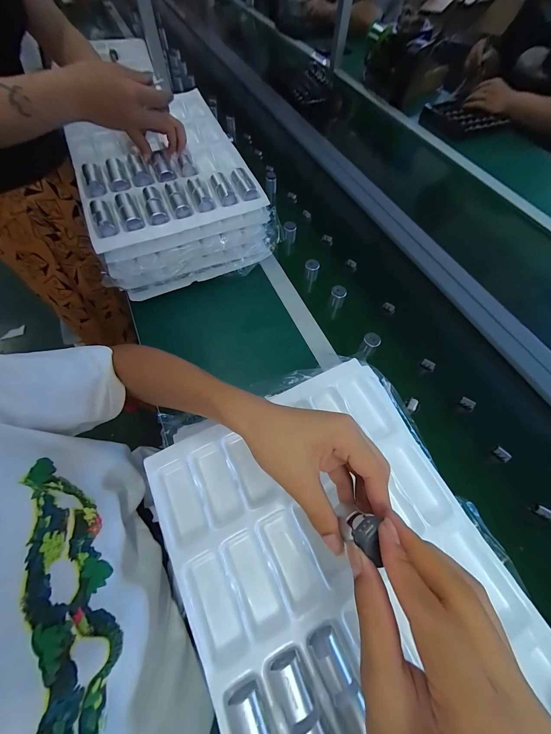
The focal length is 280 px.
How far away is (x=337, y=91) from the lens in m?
1.061

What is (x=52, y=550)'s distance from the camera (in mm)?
226

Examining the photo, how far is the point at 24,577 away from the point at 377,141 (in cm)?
165.6

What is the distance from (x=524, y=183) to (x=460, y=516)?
985 millimetres

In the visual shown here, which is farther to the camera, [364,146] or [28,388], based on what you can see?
[364,146]

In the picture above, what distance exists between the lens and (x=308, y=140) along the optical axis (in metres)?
1.107

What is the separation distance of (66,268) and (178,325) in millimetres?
285

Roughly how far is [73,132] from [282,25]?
164.7 centimetres

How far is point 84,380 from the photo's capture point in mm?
310

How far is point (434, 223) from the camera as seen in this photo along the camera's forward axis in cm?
159.0

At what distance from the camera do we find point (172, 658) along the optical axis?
0.312 m

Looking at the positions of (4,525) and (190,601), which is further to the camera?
(190,601)

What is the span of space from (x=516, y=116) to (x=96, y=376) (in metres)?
1.396

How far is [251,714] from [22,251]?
2.613 feet

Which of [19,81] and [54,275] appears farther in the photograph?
[54,275]

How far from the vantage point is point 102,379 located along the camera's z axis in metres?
0.332

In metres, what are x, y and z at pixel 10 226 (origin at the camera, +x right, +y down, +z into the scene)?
(-0.504, -0.269, 0.525)

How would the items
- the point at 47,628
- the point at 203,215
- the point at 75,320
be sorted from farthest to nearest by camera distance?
the point at 75,320, the point at 203,215, the point at 47,628

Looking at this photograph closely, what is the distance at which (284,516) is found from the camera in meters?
0.329

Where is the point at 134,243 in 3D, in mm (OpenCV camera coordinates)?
(-247, -215, 481)

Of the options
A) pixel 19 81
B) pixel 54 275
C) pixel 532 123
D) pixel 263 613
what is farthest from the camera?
pixel 532 123

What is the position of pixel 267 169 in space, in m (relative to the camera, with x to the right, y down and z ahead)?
(-0.023, -0.569, 0.793)

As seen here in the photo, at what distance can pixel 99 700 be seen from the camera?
0.697 ft
